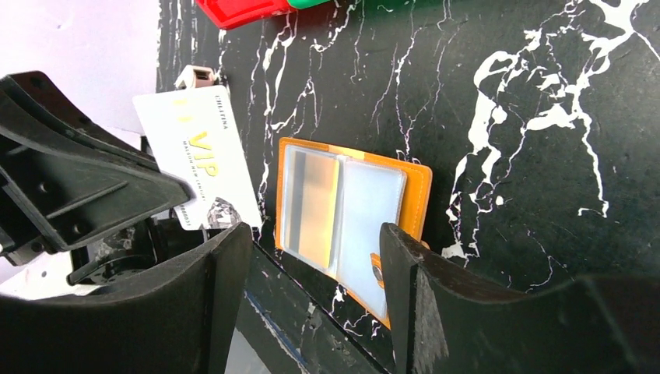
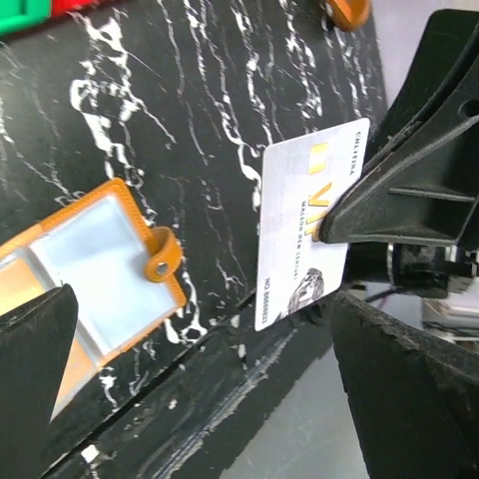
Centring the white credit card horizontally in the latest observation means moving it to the left.
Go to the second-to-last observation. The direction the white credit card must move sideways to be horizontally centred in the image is right.
